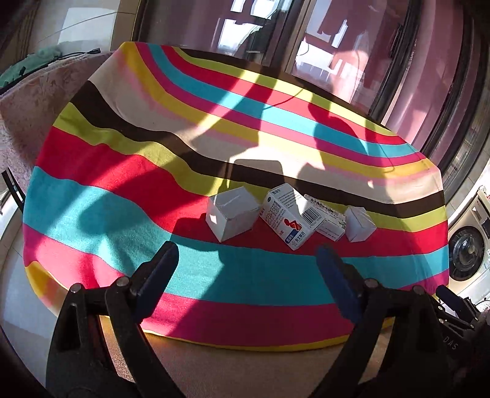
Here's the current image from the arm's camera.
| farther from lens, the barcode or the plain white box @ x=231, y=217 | barcode |
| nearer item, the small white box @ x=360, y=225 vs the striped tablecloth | striped tablecloth |
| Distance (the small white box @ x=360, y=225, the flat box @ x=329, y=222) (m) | 0.051 |
